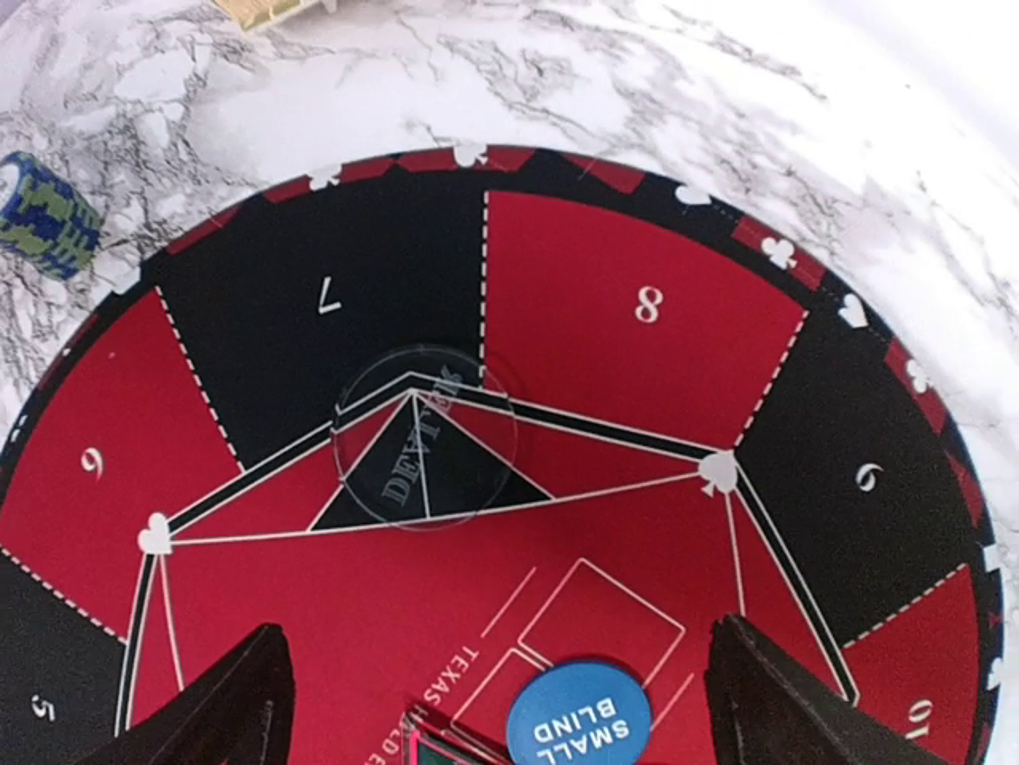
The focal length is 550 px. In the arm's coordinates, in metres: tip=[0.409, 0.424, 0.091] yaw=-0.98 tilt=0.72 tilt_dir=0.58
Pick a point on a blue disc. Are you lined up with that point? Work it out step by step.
Blue disc: at (581, 713)
Where the gripper would land if lowered straight down: (497, 601)
Offset right in the picture ≈ 0.028 m
Offset up in the picture ≈ -0.039 m
Picture right, in the arm's axes = (cos(yaw), sin(yaw)) = (cos(-0.98), sin(-0.98)) = (0.557, -0.830)
Picture up, in the arm's axes = (-sin(yaw), cos(yaw)) = (0.830, 0.557)
Move = offset right × picture right + offset up × picture up = 0.028 × (0.557, -0.830) + (-0.039) × (0.830, 0.557) = (-0.017, -0.045) m
Target = tip + move = (0.409, 0.424) + (-0.017, -0.045) = (0.392, 0.379) m
Length of the move = √((-0.017)² + (-0.045)²) = 0.048 m
Lined up (within 0.02 m)? 0.048 ≥ 0.02, so no
